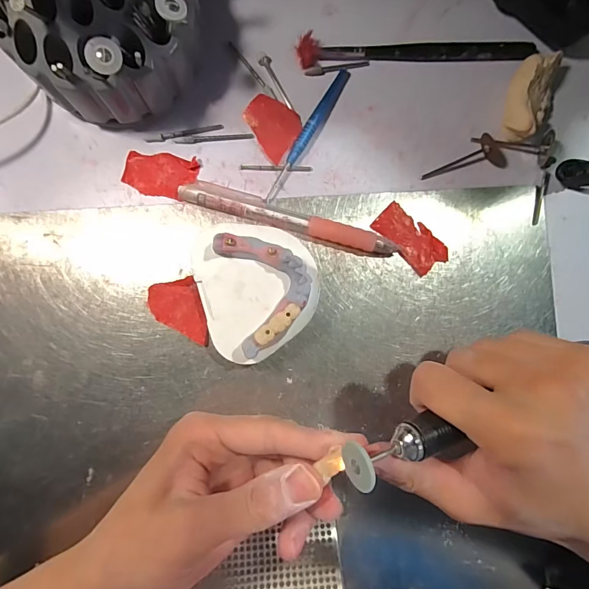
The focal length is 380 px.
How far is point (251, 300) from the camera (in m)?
0.204
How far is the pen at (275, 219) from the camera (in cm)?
23.3
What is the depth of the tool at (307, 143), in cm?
23.8
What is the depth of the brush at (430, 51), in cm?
24.0
